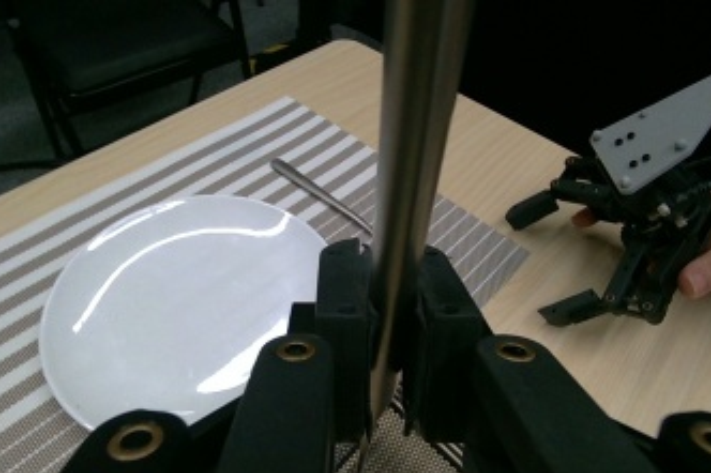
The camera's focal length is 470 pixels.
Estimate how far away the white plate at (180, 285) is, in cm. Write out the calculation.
Real size ~ 19.4 cm
Edge pixels: (79, 422), (253, 202)
Size in the image = sqrt((253 - 79)**2 + (422 - 202)**2) = 280 px
Distance from the camera = focal length * real size / size in the image = 470 * 19.4 / 280 = 32.6 cm
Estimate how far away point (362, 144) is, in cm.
45.9
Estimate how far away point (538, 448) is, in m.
0.054
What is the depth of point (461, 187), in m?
0.430
